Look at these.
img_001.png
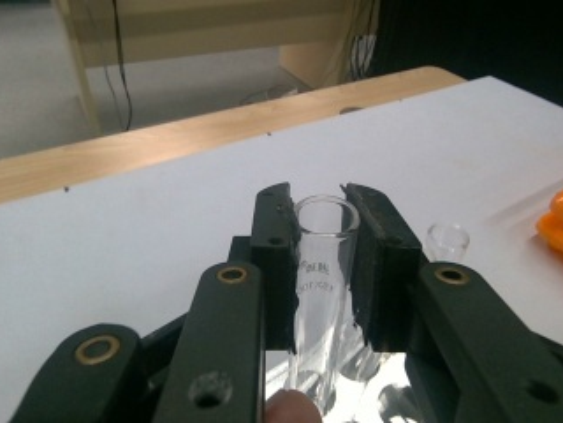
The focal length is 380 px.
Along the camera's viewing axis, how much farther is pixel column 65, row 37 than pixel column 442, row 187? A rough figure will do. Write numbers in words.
nine hundred thirty-two millimetres

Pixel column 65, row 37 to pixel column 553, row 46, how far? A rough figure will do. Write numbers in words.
one thousand four hundred ninety-five millimetres

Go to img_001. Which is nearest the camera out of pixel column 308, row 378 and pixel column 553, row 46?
pixel column 308, row 378

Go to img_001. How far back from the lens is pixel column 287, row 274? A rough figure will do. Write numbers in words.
eighty-one millimetres

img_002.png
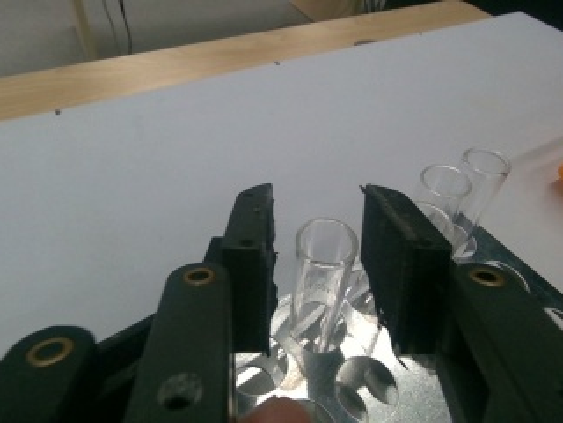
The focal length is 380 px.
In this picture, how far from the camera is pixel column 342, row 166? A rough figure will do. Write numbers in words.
two hundred eighty-five millimetres

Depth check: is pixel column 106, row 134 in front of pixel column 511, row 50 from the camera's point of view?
yes

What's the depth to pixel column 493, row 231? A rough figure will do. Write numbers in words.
two hundred fifty-seven millimetres

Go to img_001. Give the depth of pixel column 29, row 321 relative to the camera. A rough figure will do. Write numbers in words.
two hundred twenty-four millimetres

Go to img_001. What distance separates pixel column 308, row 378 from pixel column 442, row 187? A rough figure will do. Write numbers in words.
three hundred six millimetres

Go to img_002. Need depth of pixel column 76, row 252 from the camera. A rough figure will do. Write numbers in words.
two hundred fifteen millimetres

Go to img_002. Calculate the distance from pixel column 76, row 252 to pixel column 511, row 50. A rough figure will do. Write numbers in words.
five hundred millimetres

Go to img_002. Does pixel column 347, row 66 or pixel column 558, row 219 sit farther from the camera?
pixel column 347, row 66

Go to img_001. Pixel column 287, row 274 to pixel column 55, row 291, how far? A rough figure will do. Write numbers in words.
two hundred nineteen millimetres

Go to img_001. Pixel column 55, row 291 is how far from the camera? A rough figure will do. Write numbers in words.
two hundred forty-one millimetres

